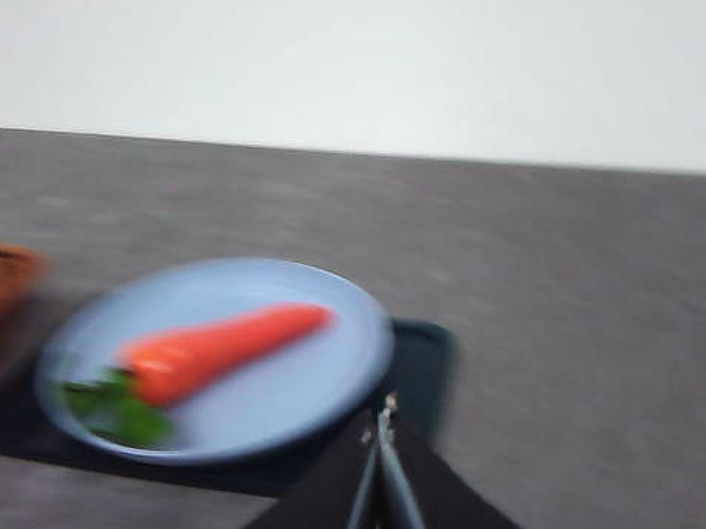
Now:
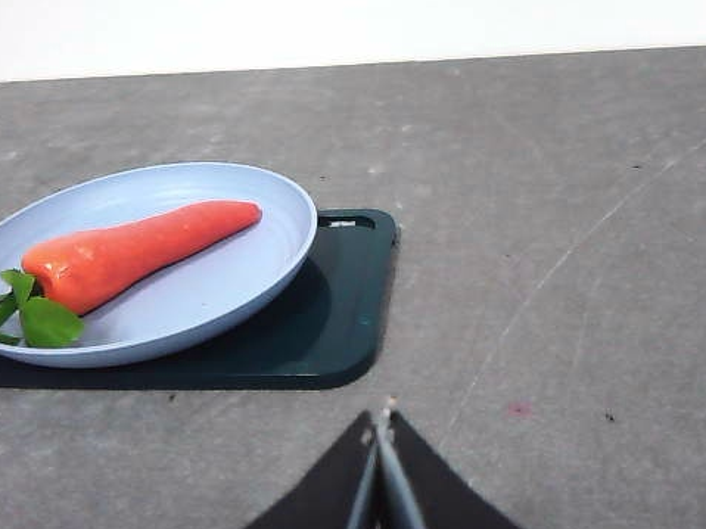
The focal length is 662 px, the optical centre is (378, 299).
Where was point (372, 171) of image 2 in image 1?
[438, 279]
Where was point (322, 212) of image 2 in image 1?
[388, 322]
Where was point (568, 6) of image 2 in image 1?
[642, 128]
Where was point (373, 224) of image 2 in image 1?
[436, 342]
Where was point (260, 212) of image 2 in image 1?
[329, 318]
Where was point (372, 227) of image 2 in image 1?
[434, 344]
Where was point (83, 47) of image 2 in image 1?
[179, 114]
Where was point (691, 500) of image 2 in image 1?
out of view
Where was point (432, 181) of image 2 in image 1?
[495, 300]
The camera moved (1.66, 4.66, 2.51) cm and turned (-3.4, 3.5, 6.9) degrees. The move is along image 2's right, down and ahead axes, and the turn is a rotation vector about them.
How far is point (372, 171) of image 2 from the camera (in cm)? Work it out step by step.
In image 1: (438, 279)
Lens distortion: small
With the camera's turn undone = (438, 279) rotated by (3.4, -3.5, -6.9) degrees = (392, 235)
Disparity in y = 235 - 171 = 64 px
Pixels from centre = 235 - 299 = -64 px
Depth = (focal length * move down - pixels from centre * move ahead) / disparity = (662 * 4.66 - (-64) * 2.51) / 64 = (3084.92 - (-160.64)) / 64 = 3245.56 / 64 = 50.7 cm
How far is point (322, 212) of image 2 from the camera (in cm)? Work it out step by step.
In image 1: (388, 322)
Lens distortion: small
With the camera's turn undone = (388, 322) rotated by (3.4, -3.5, -6.9) degrees = (348, 284)
Disparity in y = 284 - 212 = 72 px
Pixels from centre = 284 - 299 = -15 px
Depth = (focal length * move down - pixels from centre * move ahead) / disparity = (662 * 4.66 - (-15) * 2.51) / 72 = (3084.92 - (-37.65)) / 72 = 3122.57 / 72 = 43.4 cm
